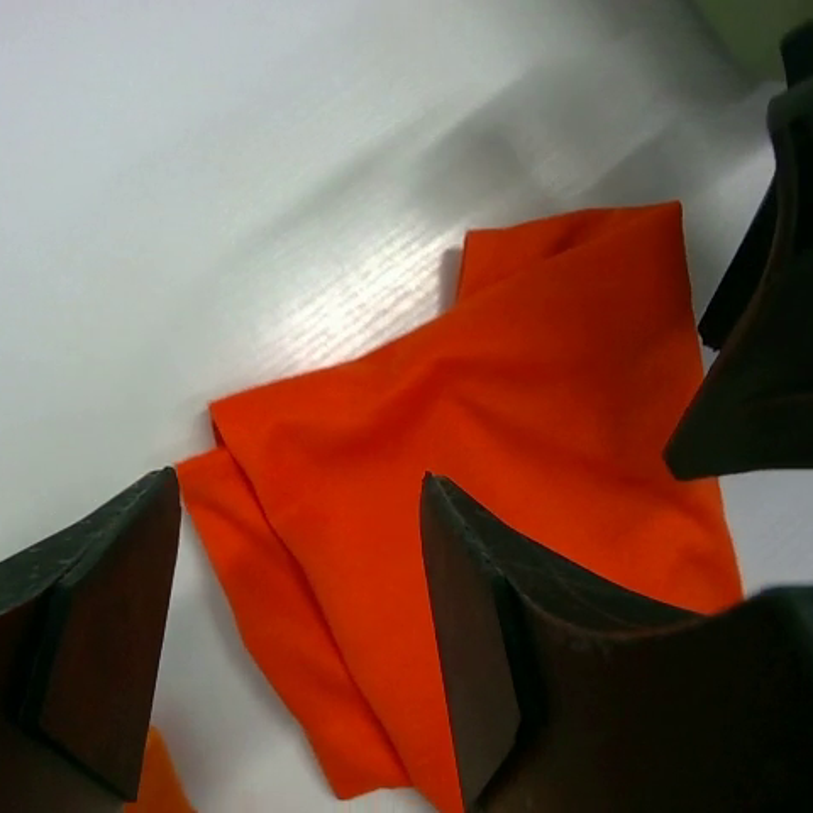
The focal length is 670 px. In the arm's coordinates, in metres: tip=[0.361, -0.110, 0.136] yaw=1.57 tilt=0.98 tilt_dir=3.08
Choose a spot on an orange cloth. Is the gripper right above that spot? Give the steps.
Orange cloth: pixel (542, 393)
Spot straight below the gripper: (289, 484)
Gap right in the image ~ 0.098 m
Gap up in the image ~ 0.034 m
Image right, in the arm's axes = (cos(yaw), sin(yaw)) = (cos(1.57), sin(1.57)) = (0.001, 1.000)
Image up, in the arm's axes = (-sin(yaw), cos(yaw)) = (-1.000, 0.001)
Move = gap right * image right + gap up * image up = 0.098 * (0.001, 1.000) + 0.034 * (-1.000, 0.001) = (-0.034, 0.098) m
New position = tip + move = (0.361, -0.110) + (-0.034, 0.098) = (0.327, -0.012) m
Length of the move = sqrt((-0.034)**2 + 0.098**2) = 0.104 m
Lined up (within 0.02 m)? 0.104 >= 0.02, so no
